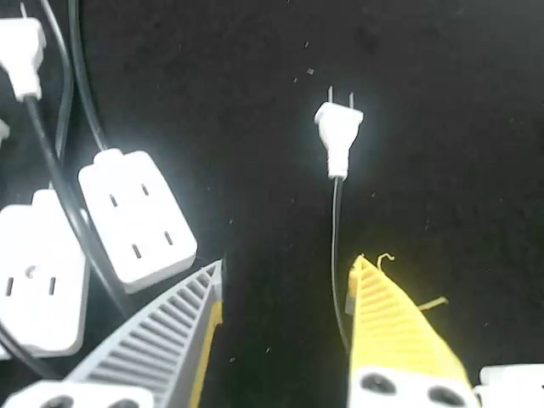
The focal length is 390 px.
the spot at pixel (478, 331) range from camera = 19 cm
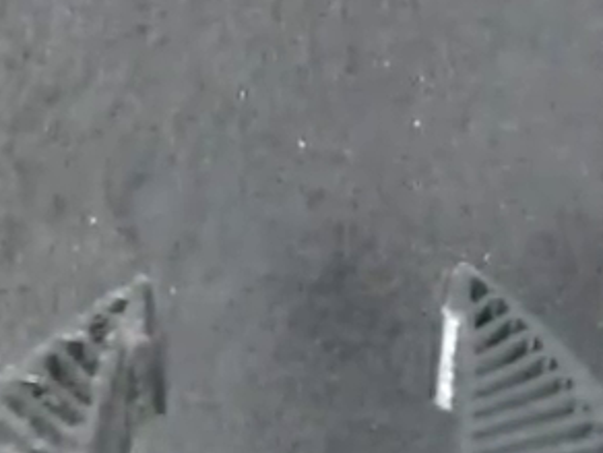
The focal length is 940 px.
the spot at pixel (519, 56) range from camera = 17 cm
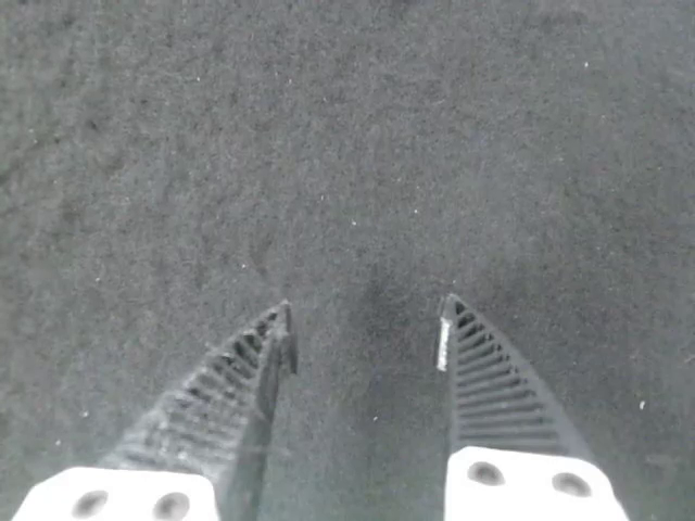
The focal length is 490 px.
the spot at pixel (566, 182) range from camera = 17 cm
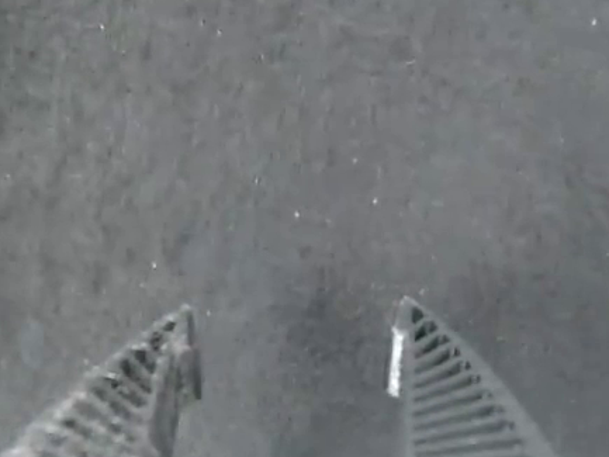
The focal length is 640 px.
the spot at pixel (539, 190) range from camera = 18 cm
